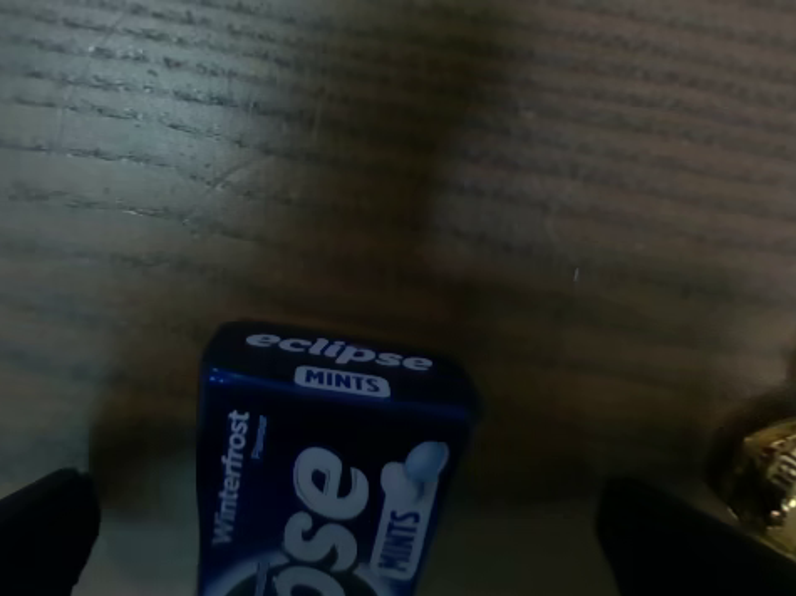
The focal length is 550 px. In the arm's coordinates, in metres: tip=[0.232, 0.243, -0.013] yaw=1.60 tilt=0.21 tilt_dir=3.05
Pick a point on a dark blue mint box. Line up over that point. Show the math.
Dark blue mint box: pixel (322, 486)
Going straight down, the gripper lands at: (355, 474)
Offset right in the picture ≈ -0.006 m
Offset up in the picture ≈ 0.011 m (measured in the arm's xy plane; from this camera angle, the point appears below the landing spot)
Picture right, in the arm's axes = (cos(yaw), sin(yaw)) = (cos(1.60), sin(1.60)) = (-0.029, 1.000)
Picture up, in the arm's axes = (-sin(yaw), cos(yaw)) = (-1.000, -0.029)
Move = offset right · picture right + offset up · picture up = -0.006 · (-0.029, 1.000) + 0.011 · (-1.000, -0.029) = (-0.011, -0.006) m
Target = tip + move = (0.232, 0.243) + (-0.011, -0.006) = (0.221, 0.237) m
Distance to move = √((-0.011)² + (-0.006)²) = 0.013 m
Lined up to begin with (within 0.02 m)? 0.013 < 0.02, so yes
